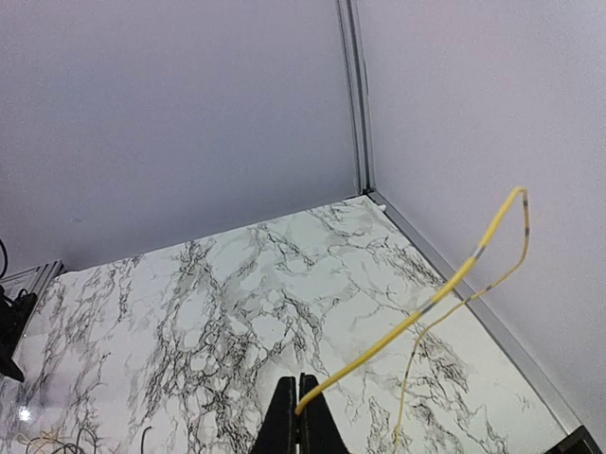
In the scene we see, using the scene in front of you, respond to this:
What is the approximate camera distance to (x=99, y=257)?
65.3 centimetres

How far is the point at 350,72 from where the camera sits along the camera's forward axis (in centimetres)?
57.2

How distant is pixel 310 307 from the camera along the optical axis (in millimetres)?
416

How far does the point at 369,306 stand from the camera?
399mm

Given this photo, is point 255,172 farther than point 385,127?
Yes

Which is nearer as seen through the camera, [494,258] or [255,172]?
[494,258]

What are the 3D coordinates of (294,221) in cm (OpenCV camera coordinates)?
(0.0, -0.5, 60.5)

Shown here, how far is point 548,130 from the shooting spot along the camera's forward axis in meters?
0.22

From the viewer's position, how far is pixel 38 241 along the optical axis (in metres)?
0.60

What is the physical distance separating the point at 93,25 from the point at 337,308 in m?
0.62

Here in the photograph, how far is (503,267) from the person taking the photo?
0.32 metres

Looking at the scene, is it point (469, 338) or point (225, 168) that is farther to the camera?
point (225, 168)

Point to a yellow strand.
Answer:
(417, 317)

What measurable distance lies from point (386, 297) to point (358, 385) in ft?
0.44

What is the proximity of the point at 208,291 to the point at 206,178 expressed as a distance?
250 millimetres

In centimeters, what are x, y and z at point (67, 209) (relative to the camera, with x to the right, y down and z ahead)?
(-48.6, -3.2, 58.2)

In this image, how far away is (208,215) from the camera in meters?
0.67

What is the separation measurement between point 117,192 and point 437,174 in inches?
23.02
